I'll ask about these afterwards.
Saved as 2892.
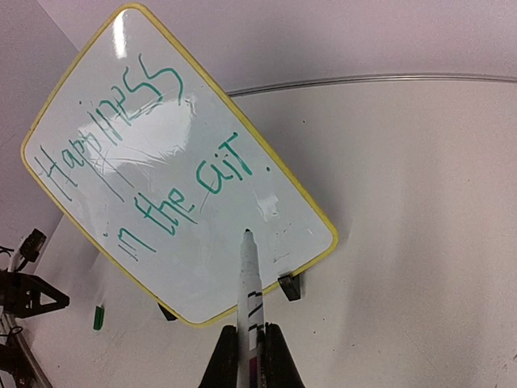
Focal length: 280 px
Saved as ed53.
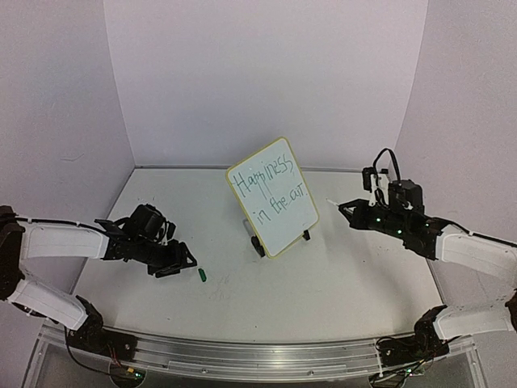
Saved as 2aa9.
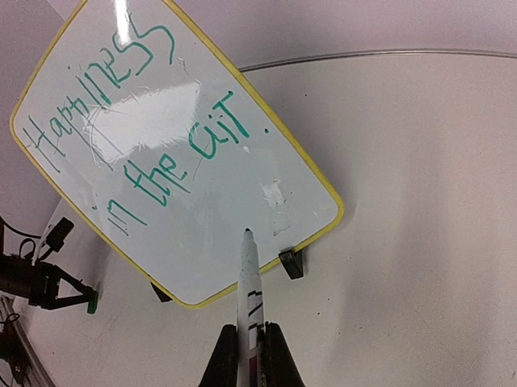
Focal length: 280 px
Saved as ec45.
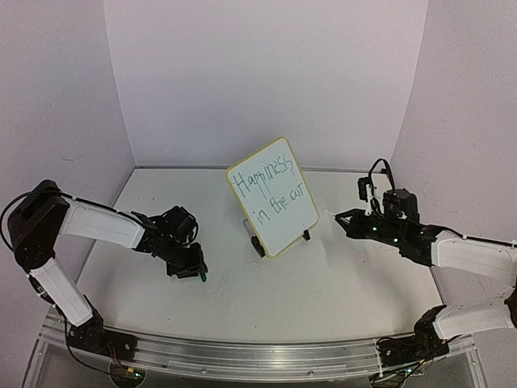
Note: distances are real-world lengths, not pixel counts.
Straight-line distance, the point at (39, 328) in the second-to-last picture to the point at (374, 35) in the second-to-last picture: 34.3 inches.
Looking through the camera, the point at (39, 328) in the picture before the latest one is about 16.4 inches away.
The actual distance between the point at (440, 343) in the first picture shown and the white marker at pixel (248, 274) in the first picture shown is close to 8.7 inches.
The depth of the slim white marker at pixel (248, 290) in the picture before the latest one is 4.2 inches.
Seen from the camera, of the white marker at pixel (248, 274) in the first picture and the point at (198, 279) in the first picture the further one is the point at (198, 279) in the first picture.
